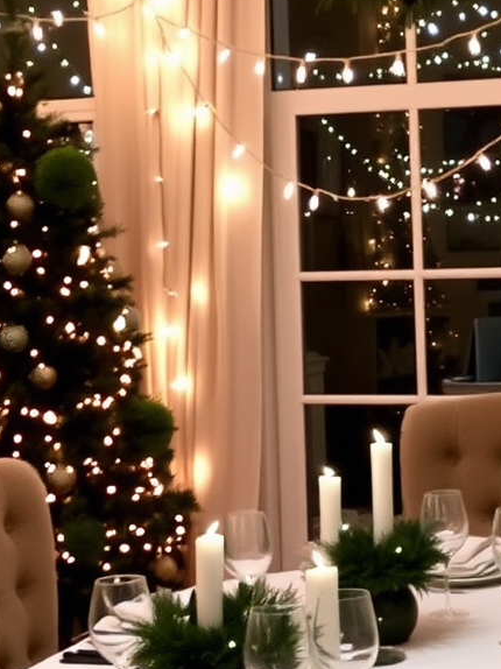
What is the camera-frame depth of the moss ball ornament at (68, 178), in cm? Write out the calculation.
Edge pixels: (66, 145), (66, 210)
True size across the line of sight ≈ 20.5 cm
Apparent size = 210 − 145 = 65 px
Focal length ≈ 1590 px
Depth = focal length × true size ÷ apparent size = 1590 × 20.5 ÷ 65 = 501.5 cm
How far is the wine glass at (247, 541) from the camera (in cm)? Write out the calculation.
Edge pixels: (247, 509), (249, 582)
True size across the line of sight ≈ 11.3 cm
Apparent size = √((249 − 247)² + (582 − 509)²) = 73 px
Depth = focal length × true size ÷ apparent size = 1590 × 11.3 ÷ 73 = 246.1 cm
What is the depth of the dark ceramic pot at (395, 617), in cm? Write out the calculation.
Edge pixels: (395, 590), (395, 646)
True size across the line of sight ≈ 9.2 cm
Apparent size = 646 − 590 = 56 px
Depth = focal length × true size ÷ apparent size = 1590 × 9.2 ÷ 56 = 261.2 cm
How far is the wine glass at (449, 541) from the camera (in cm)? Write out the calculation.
Edge pixels: (426, 492), (453, 613)
True size across the line of sight ≈ 21.4 cm
Apparent size = √((453 − 426)² + (613 − 492)²) = 124 px
Depth = focal length × true size ÷ apparent size = 1590 × 21.4 ÷ 124 = 274.4 cm
